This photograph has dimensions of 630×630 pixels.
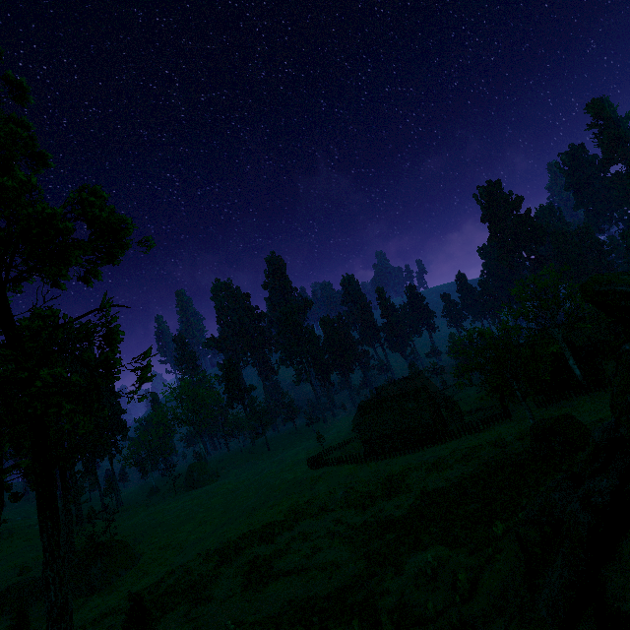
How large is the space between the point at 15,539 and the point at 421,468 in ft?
252

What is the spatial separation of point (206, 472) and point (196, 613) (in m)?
54.4

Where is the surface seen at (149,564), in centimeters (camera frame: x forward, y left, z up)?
(3356, 1767, -2659)

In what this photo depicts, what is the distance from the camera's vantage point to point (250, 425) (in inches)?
3110

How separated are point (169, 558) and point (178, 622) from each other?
55.2 feet

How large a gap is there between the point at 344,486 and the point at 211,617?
60.0 ft

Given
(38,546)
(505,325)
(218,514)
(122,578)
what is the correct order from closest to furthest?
(505,325), (122,578), (218,514), (38,546)

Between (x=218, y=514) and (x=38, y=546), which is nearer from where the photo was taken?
(x=218, y=514)

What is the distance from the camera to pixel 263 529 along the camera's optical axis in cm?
3184

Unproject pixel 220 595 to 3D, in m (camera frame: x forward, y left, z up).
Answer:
(21.27, 6.35, -18.91)

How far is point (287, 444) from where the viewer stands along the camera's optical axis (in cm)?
7931

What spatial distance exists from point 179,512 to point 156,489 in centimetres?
2539

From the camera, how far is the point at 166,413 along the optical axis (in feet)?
241

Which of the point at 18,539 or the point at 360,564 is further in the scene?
the point at 18,539

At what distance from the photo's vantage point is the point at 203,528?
130ft

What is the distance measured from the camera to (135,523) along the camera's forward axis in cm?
5303

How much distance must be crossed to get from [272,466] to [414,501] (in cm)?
4600

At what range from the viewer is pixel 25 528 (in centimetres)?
6469

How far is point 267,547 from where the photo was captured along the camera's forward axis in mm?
26844

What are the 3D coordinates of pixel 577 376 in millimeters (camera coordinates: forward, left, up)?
(40125, -33417, -7837)

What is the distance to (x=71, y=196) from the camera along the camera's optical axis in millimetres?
11539

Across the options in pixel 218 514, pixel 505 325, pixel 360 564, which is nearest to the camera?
pixel 360 564

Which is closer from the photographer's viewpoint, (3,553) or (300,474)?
(300,474)
